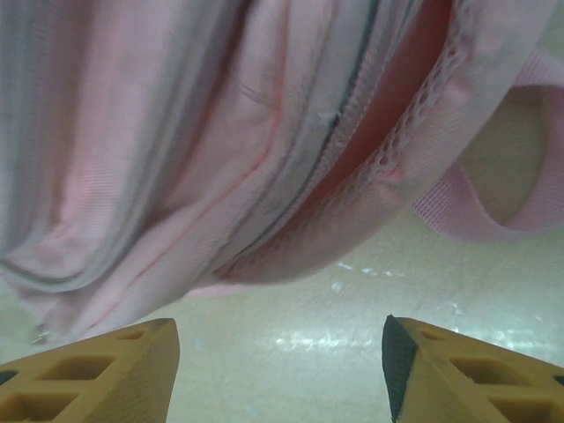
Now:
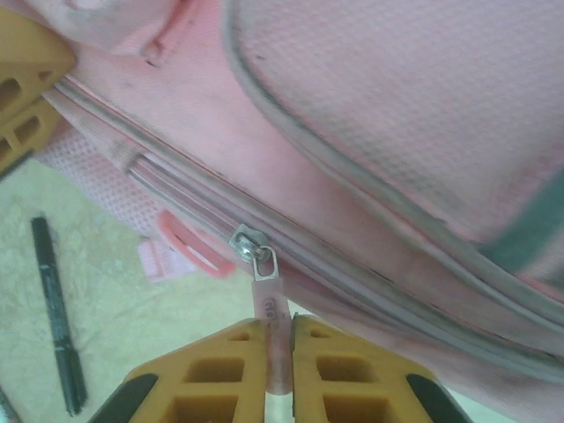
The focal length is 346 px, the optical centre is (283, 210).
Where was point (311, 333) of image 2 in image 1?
on the gripper
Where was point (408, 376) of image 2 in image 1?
on the gripper
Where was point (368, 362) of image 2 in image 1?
on the gripper
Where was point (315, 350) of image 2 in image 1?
on the gripper
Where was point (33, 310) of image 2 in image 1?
out of view
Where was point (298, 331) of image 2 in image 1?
on the gripper
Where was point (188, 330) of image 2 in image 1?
hidden
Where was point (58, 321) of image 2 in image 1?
out of view
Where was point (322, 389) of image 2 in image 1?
on the gripper
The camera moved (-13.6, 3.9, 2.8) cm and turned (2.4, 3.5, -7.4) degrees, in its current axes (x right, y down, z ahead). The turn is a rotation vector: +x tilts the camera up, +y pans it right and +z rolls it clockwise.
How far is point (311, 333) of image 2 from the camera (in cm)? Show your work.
Same point in image 1: it moves with the camera, so can't triangulate
Estimated depth ≈ 8.2 cm
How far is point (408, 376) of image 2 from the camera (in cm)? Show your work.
Same point in image 1: it moves with the camera, so can't triangulate
Estimated depth ≈ 6.3 cm
